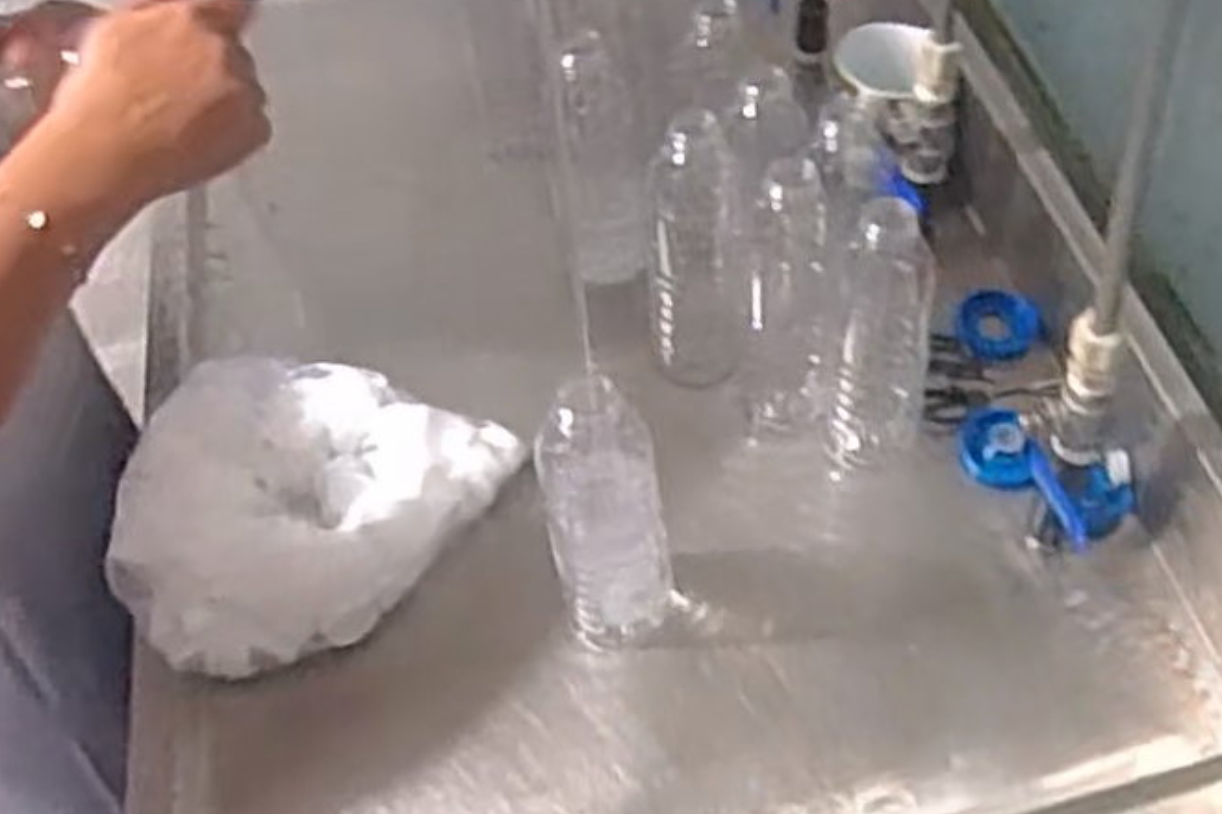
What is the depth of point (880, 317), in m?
0.761
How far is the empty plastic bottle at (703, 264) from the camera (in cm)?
83.6
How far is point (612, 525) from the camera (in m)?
0.672
